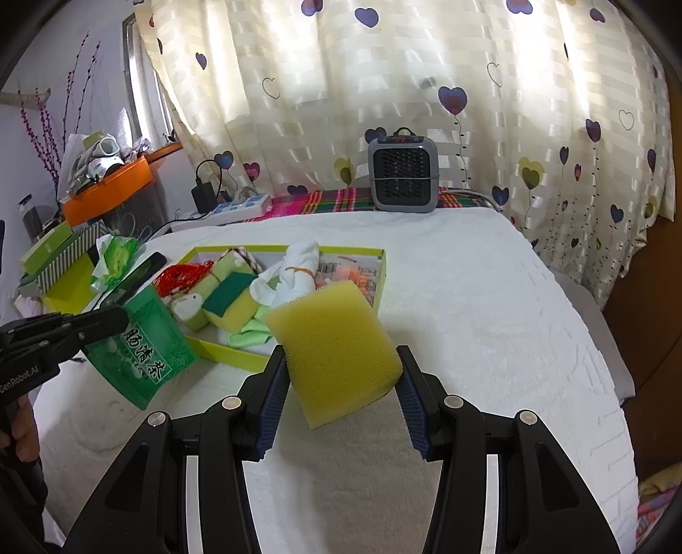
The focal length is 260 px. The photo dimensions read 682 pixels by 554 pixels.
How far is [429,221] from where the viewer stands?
1.233 ft

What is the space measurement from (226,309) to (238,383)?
0.215ft

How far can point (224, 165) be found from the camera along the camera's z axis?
51.1 centimetres

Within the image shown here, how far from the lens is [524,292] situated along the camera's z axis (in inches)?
9.32

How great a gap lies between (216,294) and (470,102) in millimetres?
556

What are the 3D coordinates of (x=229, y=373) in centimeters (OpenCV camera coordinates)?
(-9.9, 7.9, 21.2)

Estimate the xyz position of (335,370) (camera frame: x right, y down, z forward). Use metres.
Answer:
(-0.002, 0.034, 0.102)

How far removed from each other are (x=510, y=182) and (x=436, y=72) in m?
0.30

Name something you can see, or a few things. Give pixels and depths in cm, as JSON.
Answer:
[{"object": "thin green tea packet", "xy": [141, 353], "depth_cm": 14.7}, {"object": "white blanket", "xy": [490, 340], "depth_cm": 20.1}, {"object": "yellow sponge", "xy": [336, 349], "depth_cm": 10.7}]

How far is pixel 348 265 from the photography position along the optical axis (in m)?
0.27

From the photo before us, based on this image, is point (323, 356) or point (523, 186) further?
point (523, 186)

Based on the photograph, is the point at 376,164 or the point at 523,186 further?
the point at 523,186

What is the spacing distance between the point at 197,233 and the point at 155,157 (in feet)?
1.18

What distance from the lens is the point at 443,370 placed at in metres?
0.19

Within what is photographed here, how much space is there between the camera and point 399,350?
0.11m

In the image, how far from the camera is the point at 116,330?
125mm

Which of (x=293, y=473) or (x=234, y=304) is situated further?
(x=234, y=304)

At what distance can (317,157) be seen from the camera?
1.700 ft
